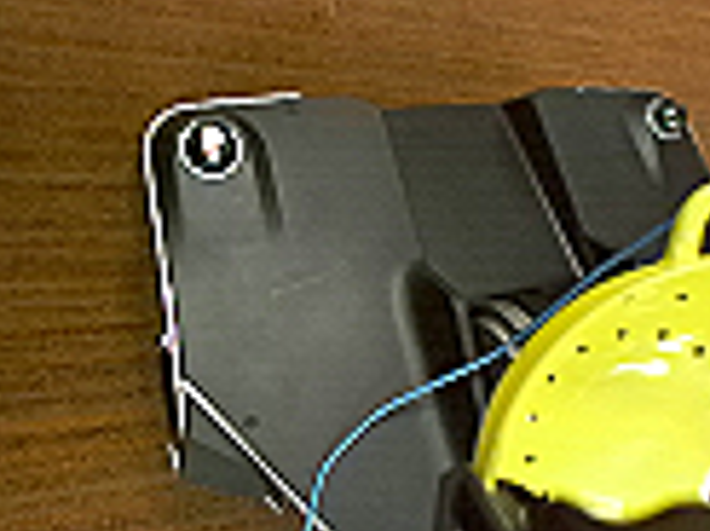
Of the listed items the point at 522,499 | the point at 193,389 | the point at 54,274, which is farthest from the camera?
the point at 54,274

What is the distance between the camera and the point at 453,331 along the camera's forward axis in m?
0.419

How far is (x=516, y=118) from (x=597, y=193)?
0.130 meters

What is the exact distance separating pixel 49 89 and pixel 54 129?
63mm

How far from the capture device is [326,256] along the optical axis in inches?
18.05

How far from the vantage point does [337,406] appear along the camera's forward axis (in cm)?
41.3

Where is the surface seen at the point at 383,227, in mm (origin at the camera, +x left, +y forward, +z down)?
(-27, 479, -34)

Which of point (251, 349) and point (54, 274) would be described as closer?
point (251, 349)

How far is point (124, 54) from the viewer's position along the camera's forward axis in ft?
2.094

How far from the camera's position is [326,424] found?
406 millimetres

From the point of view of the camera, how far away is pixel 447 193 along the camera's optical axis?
1.814 ft

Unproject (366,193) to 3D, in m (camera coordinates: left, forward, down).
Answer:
(-0.011, 0.489, -0.067)

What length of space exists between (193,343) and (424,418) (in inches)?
7.52

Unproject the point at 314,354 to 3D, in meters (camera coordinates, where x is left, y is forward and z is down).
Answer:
(0.032, 0.425, 0.072)

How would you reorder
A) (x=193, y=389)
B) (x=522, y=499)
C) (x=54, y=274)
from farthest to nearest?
(x=54, y=274), (x=193, y=389), (x=522, y=499)

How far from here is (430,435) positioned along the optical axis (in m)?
0.417

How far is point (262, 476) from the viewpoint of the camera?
0.437 metres

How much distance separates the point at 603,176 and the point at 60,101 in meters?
0.616

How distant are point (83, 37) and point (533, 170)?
1.843 ft

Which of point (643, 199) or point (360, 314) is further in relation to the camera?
point (643, 199)

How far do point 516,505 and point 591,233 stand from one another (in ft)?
1.565

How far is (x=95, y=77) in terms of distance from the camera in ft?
2.041

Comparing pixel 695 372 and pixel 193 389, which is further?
pixel 193 389
